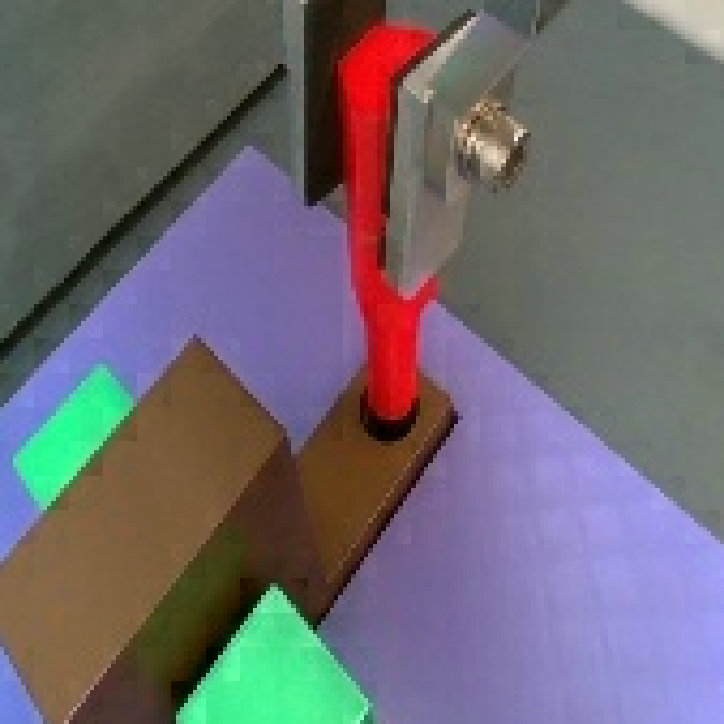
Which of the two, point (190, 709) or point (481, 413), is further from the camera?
point (481, 413)
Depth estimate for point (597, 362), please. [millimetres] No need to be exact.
295
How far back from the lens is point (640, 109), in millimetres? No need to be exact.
355
